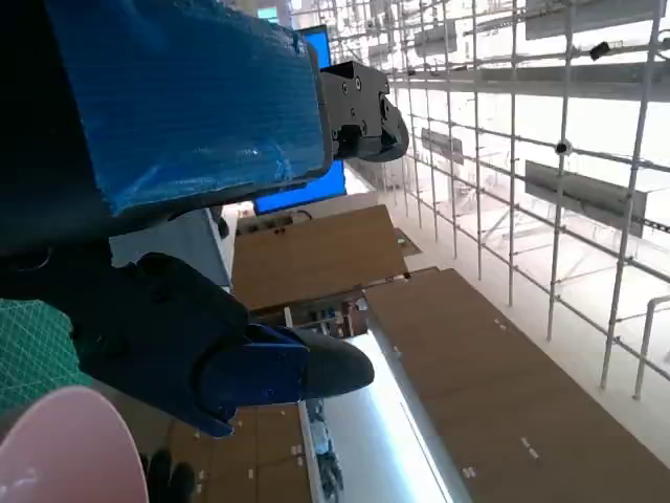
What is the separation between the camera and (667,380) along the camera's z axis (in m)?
2.46
